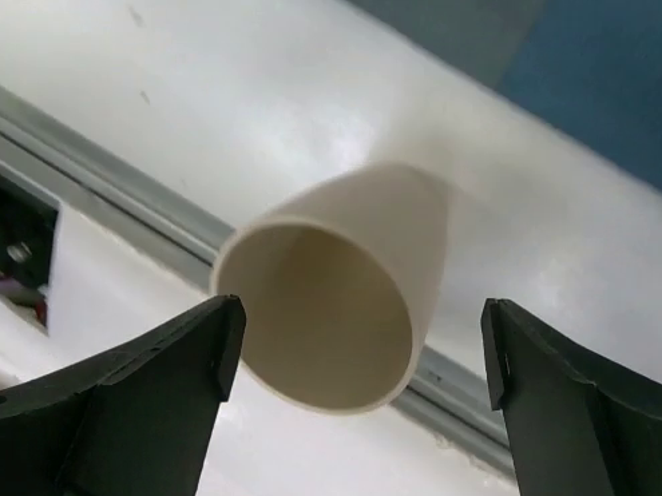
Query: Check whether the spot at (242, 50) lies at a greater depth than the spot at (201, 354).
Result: yes
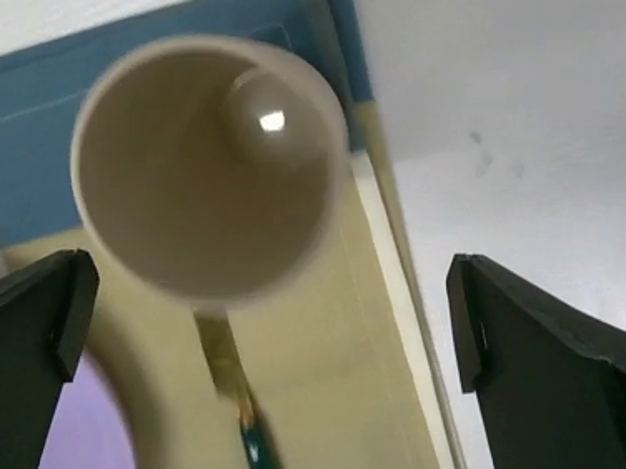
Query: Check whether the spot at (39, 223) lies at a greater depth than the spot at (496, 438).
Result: yes
